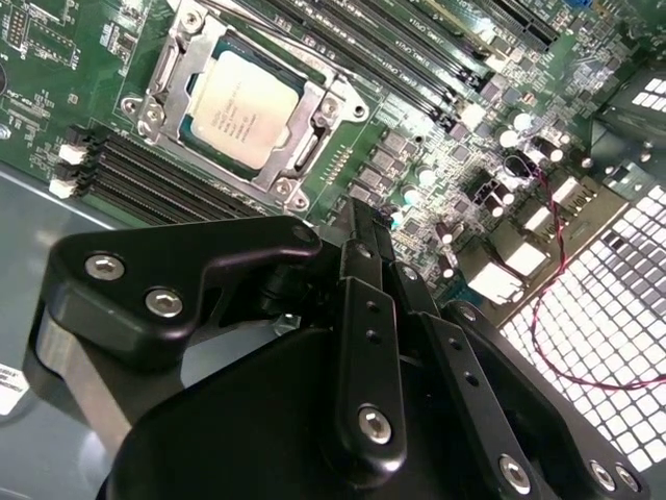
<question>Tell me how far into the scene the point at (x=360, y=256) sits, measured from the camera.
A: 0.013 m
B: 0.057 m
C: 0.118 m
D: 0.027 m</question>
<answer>C</answer>
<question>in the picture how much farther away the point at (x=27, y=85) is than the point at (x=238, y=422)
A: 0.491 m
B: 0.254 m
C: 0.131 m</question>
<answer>C</answer>
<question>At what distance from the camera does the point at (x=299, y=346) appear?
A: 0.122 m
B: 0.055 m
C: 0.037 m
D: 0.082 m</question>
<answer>D</answer>
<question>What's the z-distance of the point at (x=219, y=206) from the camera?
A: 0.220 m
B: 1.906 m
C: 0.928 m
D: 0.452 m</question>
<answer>A</answer>
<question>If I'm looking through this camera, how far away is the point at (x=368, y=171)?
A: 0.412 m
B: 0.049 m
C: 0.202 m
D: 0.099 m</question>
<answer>C</answer>
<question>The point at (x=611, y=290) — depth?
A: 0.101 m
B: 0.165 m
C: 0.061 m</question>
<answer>B</answer>
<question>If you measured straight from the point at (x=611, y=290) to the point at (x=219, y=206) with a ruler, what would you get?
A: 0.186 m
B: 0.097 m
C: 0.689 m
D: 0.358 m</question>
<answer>A</answer>
